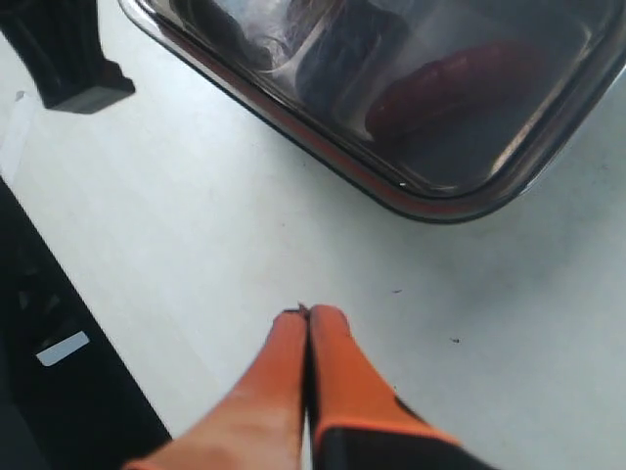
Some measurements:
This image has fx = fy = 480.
> Panning which way, left or right, would carry the sausage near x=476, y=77 out of view before it ever reaches the centre?
Left
> Which vertical rule-of-thirds line is the sausage nearer to: left or right?
Right
> If the robot turned its wrist camera as little as possible so that the lid ended up dead centre, would it turn right or left?
Right
